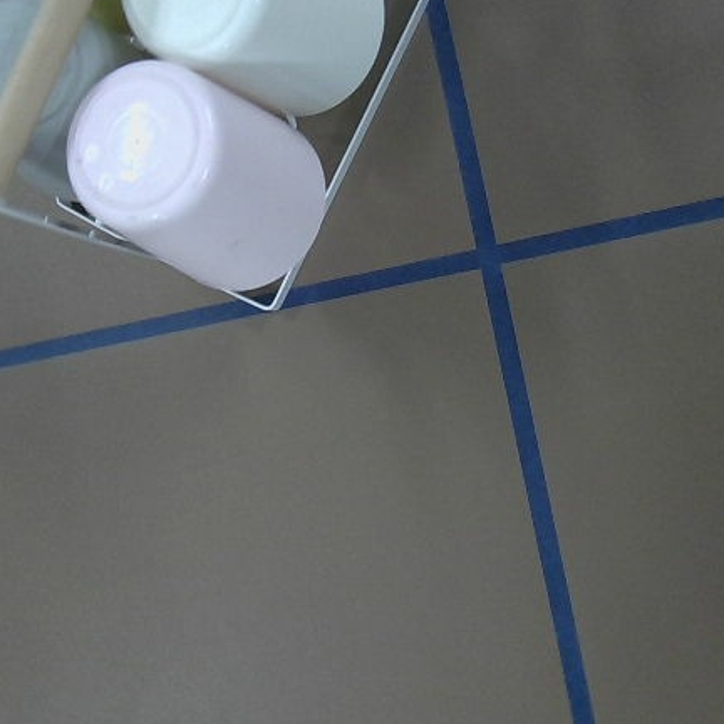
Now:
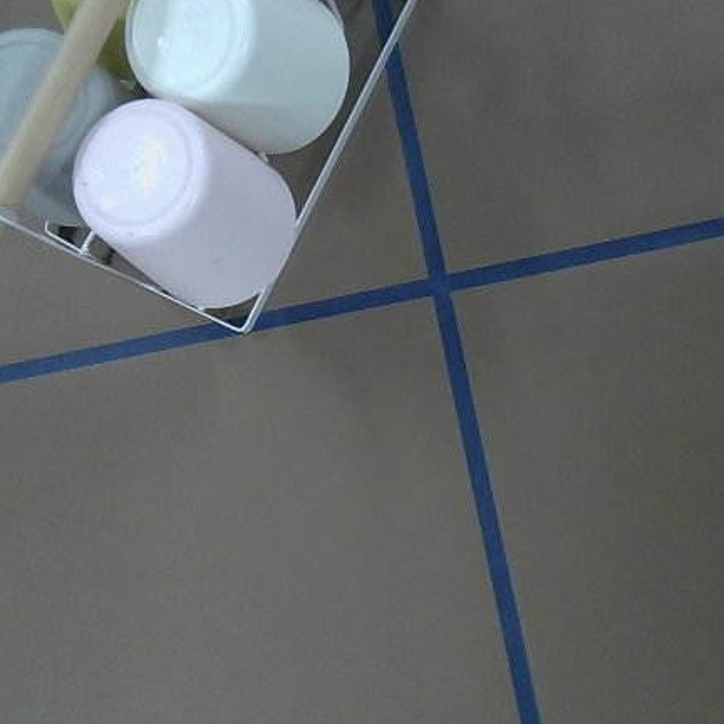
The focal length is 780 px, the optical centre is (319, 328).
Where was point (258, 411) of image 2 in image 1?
[289, 396]
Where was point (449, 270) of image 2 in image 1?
[500, 240]
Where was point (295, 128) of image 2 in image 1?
[322, 87]
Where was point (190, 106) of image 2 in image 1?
[197, 67]
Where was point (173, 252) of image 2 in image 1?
[183, 235]
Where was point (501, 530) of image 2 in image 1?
[555, 526]
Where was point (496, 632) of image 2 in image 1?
[549, 636]
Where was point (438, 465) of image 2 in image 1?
[485, 455]
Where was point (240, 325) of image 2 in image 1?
[268, 303]
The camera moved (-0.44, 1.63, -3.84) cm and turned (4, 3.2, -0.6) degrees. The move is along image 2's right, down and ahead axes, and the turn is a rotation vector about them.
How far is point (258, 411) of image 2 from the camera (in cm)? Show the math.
Match in image 1: (289, 396)
Lens distortion: small
Without the rotation = (289, 396) rotated by (-4, -3.2, 0.6) degrees = (244, 451)
Shift in y = 451 - 411 = 40 px
Pixels from centre = 451 - 328 = 123 px
Depth = (focal length × move down - pixels from centre × move ahead) / shift = (780 × 1.63 - 123 × (-3.84)) / 40 = (1271.4 - (-472.32)) / 40 = 1743.72 / 40 = 43.6 cm
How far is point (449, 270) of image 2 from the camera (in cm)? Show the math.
Match in image 1: (500, 240)
Lens distortion: small
Without the rotation = (500, 240) rotated by (-4, -3.2, 0.6) degrees = (454, 297)
Shift in y = 297 - 270 = 27 px
Pixels from centre = 297 - 328 = -31 px
Depth = (focal length × move down - pixels from centre × move ahead) / shift = (780 × 1.63 - (-31) × (-3.84)) / 27 = (1271.4 - 119.04) / 27 = 1152.36 / 27 = 42.7 cm
